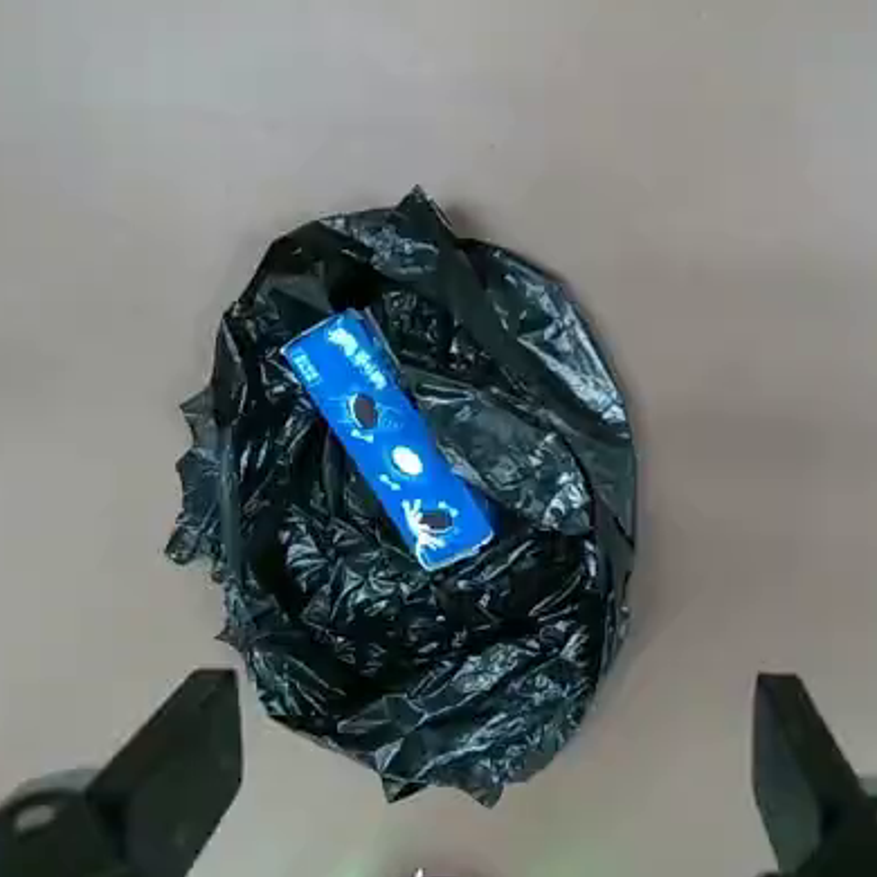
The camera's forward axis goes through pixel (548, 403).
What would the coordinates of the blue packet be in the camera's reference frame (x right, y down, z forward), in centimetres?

[-12.7, -2.5, 54.1]

